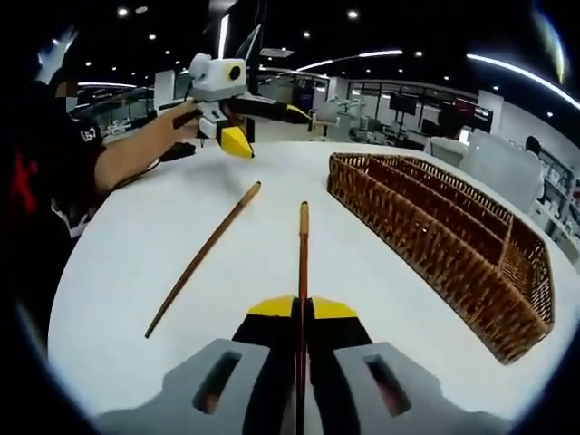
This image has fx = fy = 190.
<question>Which is the more distant of pixel (312, 173) and the wooden-handled utensil at (304, 264)? Reply in plain English.</question>
<answer>Farther: pixel (312, 173)</answer>
<question>Which is nearest the camera out of the wicker tray at (435, 227) and pixel (373, 211)? Reply in plain English.</question>
<answer>The closer one is the wicker tray at (435, 227).</answer>
<question>From the camera, how far is pixel (407, 307)? Reply in plain English.</question>
<answer>11.8 centimeters.</answer>
<question>How long would a straight line from the wooden-handled utensil at (304, 264) to the wicker tray at (435, 227) be? Reply in plain English.</question>
<answer>approx 11.3 centimeters</answer>
<question>Need the camera-distance difference: pixel (275, 64) minus pixel (180, 337). Reply in plain English.</question>
<answer>454.3 centimeters farther.</answer>
<question>Not the pixel distance, the real one: how far is pixel (407, 91) from pixel (373, 211)? Reply in plain English.</question>
<answer>approx 594.8 centimeters</answer>
